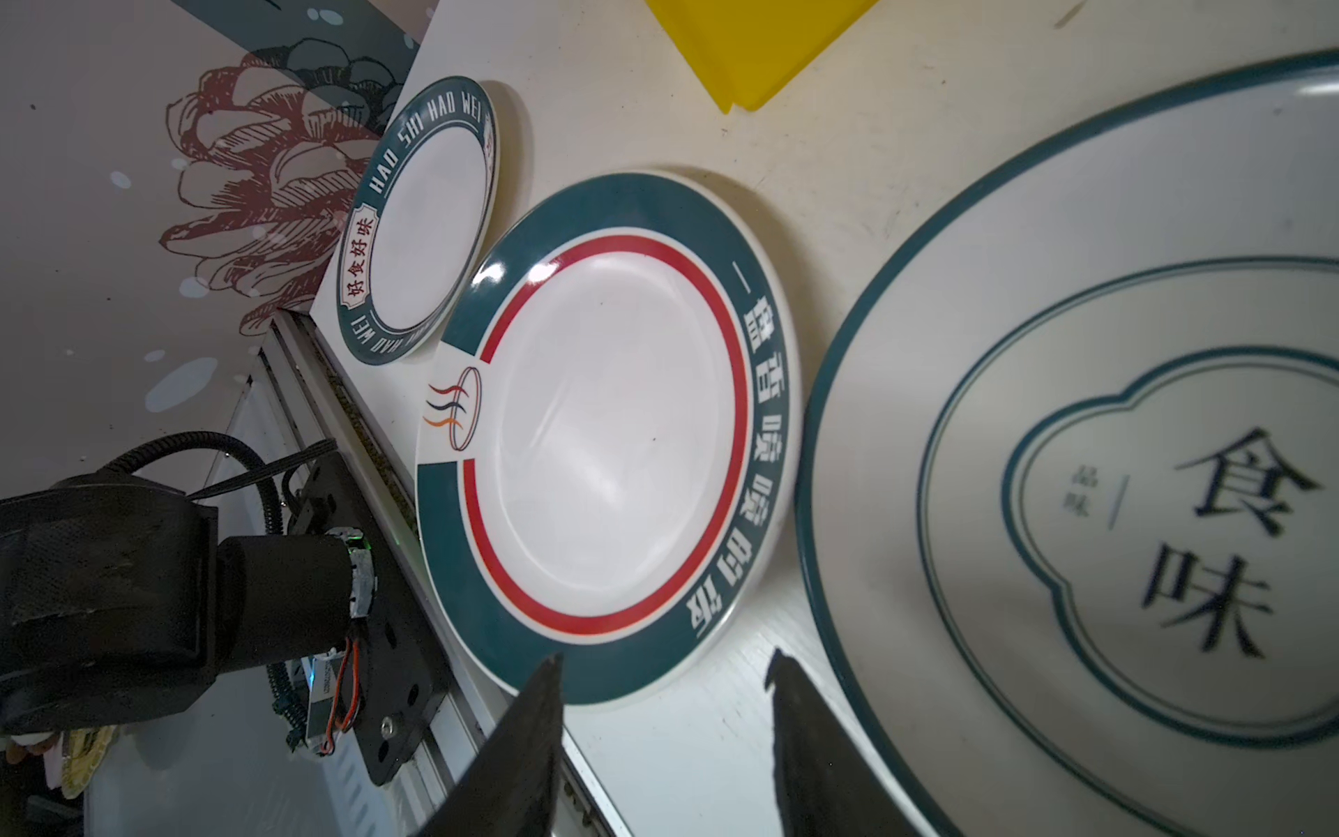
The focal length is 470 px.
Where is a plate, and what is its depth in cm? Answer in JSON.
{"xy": [611, 443], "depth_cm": 20.4}
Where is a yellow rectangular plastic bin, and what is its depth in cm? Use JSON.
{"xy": [746, 44], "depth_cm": 16.2}
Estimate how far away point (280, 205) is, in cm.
42.6
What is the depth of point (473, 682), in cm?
22.4
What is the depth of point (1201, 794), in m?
0.10
